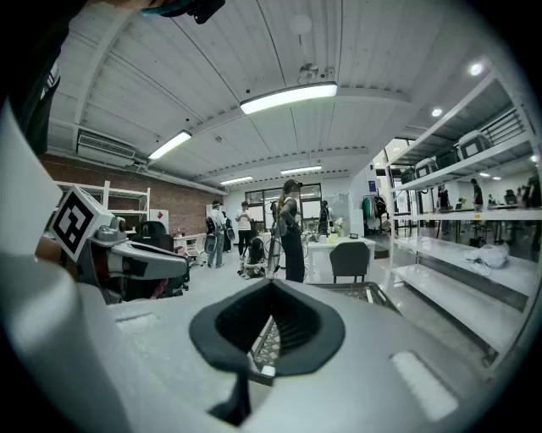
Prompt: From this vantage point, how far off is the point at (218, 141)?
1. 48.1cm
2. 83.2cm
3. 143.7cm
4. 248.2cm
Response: 4. 248.2cm

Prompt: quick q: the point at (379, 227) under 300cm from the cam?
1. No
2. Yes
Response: 1. No

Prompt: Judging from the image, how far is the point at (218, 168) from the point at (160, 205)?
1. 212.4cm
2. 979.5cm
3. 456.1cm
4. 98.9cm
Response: 1. 212.4cm

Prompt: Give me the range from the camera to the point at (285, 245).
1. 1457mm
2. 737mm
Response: 1. 1457mm

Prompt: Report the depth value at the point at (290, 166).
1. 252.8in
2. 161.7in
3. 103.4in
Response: 2. 161.7in

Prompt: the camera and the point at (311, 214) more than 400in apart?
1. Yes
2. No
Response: 2. No

